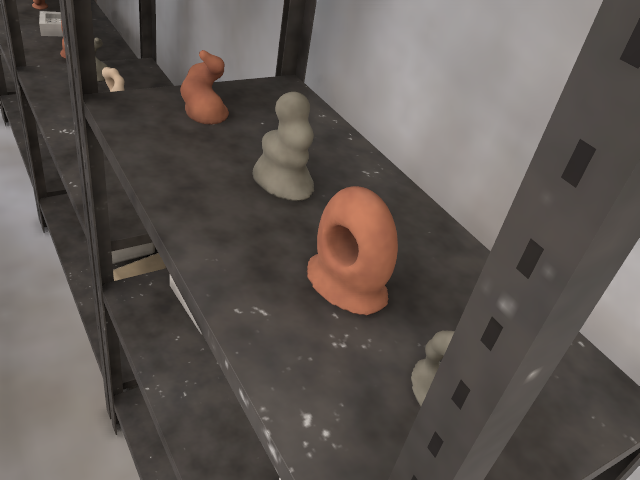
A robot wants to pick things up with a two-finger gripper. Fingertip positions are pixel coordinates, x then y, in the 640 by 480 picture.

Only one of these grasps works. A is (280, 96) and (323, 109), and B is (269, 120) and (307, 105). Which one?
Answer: B

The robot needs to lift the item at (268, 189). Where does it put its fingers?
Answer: [[267, 108], [311, 123]]

